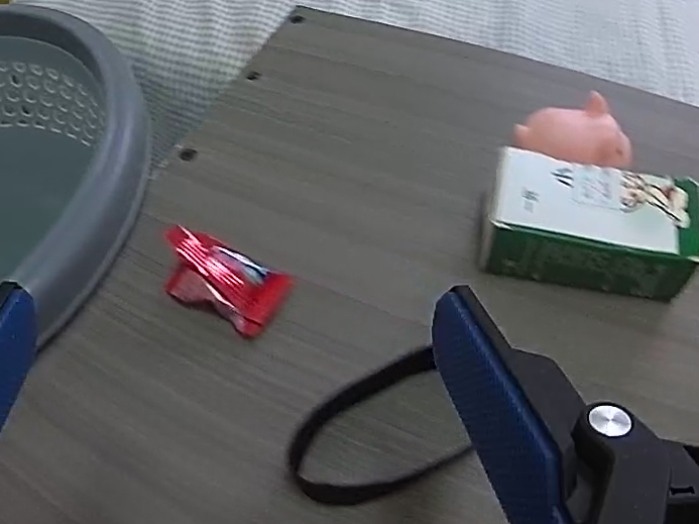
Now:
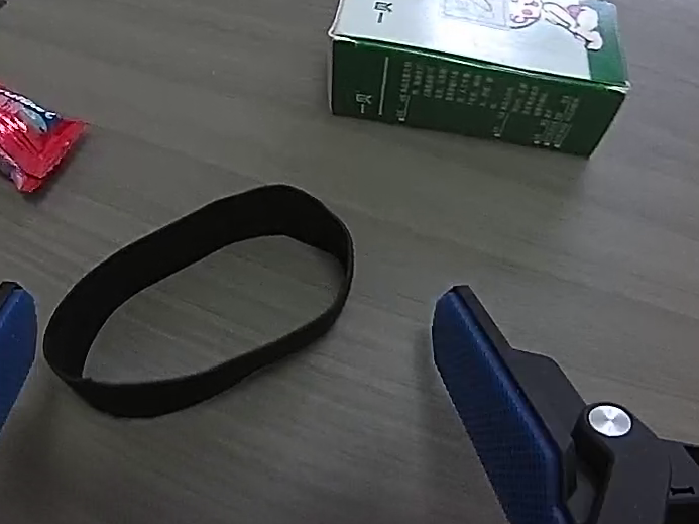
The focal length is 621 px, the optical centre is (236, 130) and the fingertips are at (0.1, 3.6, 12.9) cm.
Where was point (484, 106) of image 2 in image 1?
[598, 270]
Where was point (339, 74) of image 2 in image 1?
[495, 248]
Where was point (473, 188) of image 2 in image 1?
[586, 331]
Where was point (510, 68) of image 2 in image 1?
[621, 246]
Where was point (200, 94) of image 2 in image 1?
[381, 254]
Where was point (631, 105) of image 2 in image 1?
out of view
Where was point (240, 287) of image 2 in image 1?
[426, 413]
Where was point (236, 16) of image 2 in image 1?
[404, 183]
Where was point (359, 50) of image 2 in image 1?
[513, 234]
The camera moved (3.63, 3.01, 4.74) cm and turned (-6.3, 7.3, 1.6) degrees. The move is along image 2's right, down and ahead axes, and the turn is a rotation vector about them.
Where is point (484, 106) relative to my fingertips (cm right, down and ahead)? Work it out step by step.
In image 1: (598, 270)
Lens distortion: too large to triangulate
Depth by eye ≈ 15.2 cm
Right of the camera ≈ 6.4 cm
Down from the camera ≈ -0.6 cm
Offset = (right, down, depth) - fingertips = (6.4, -0.6, 15.2) - (0.1, 3.6, 12.9) = (6.3, -4.2, 2.3) cm
Between the fingers? no
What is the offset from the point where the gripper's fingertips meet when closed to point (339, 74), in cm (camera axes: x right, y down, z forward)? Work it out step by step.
In image 1: (495, 248)
Lens distortion: too large to triangulate
Depth by eye ≈ 15.9 cm
Right of the camera = (x - centre x) × depth / focal length = (339 - 236) × 15.9 / 621 = 2.6 cm
Down from the camera = (y - centre y) × depth / focal length = (74 - 130) × 15.9 / 621 = -1.4 cm
Offset = (right, down, depth) - fingertips = (2.6, -1.4, 15.9) - (0.1, 3.6, 12.9) = (2.5, -5.0, 3.0) cm
Between the fingers? no
